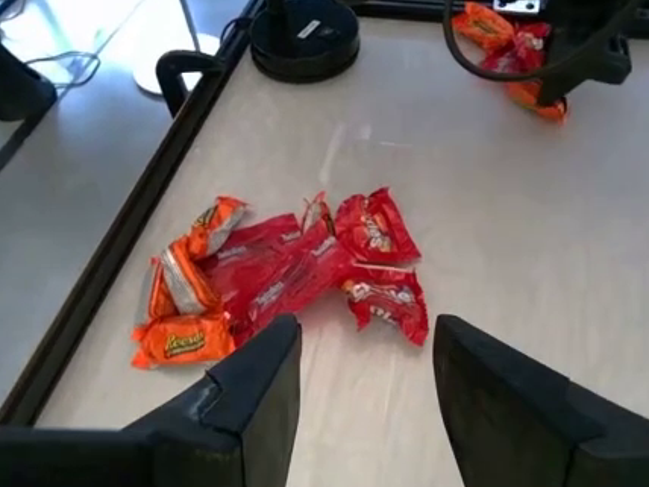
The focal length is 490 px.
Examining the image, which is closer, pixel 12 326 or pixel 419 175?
pixel 419 175

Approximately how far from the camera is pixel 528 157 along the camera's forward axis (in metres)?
0.468

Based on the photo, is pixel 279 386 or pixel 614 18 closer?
pixel 279 386

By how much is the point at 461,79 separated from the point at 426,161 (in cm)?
12.9

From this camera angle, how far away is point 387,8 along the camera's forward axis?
0.611m

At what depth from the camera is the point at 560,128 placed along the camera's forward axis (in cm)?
48.7

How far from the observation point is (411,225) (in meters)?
0.430

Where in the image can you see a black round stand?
(304,37)

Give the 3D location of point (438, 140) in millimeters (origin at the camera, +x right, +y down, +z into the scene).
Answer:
(112, -101, 488)

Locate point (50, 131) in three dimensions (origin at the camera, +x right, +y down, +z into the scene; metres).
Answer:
(-1.091, -0.447, 1.916)

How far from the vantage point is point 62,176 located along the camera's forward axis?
176.5 centimetres

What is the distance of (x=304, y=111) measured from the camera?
525mm

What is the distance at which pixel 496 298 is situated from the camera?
0.386m

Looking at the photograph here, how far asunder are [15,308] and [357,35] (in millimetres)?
1406

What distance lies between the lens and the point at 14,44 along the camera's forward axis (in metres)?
2.293

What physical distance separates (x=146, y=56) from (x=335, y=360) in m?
2.164

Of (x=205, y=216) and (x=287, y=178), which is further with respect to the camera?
(x=287, y=178)

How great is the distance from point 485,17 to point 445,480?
0.492 metres
